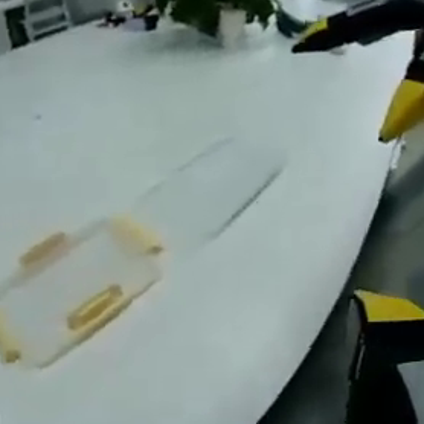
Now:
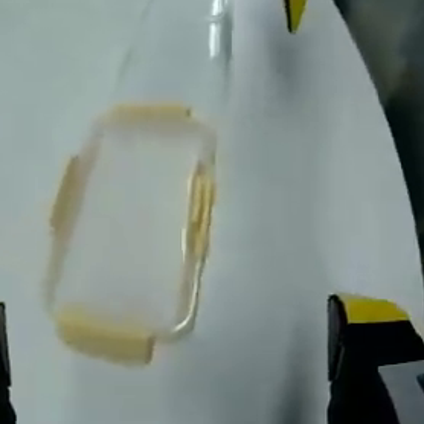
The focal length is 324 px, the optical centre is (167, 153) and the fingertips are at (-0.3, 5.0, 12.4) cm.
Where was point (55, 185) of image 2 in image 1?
[41, 238]
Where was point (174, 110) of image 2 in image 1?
[147, 244]
